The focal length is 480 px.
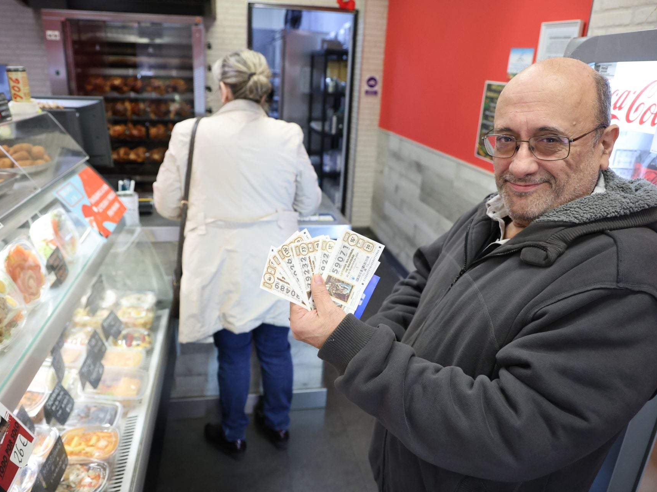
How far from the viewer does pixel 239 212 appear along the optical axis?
7.95 feet

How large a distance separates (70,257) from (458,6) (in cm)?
381

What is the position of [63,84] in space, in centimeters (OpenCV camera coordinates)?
(-256, -156, 460)

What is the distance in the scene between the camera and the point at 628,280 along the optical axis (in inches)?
39.2

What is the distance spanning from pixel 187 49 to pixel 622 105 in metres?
4.37

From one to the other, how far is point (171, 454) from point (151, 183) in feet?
10.6

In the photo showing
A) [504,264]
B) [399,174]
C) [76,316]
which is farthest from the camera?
[399,174]

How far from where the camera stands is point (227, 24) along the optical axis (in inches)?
227

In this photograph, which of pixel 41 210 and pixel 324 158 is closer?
pixel 41 210

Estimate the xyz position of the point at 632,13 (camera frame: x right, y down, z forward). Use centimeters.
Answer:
(145, -111, 234)

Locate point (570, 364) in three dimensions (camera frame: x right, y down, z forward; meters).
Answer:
(0.48, 0.24, 0.97)

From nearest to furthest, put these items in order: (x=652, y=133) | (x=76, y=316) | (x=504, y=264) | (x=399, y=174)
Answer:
(x=504, y=264) < (x=652, y=133) < (x=76, y=316) < (x=399, y=174)

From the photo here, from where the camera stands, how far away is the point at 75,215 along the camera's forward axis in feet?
7.40

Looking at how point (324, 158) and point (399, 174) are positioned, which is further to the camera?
point (324, 158)

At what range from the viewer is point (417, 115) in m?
5.23

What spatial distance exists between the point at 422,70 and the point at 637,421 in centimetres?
420

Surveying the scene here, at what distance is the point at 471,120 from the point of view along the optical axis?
4.06m

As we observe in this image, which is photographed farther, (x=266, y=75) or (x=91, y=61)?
(x=91, y=61)

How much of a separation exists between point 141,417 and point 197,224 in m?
0.95

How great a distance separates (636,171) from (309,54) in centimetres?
603

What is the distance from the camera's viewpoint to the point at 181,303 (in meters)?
2.54

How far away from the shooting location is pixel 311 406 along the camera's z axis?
330 cm

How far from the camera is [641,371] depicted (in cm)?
98
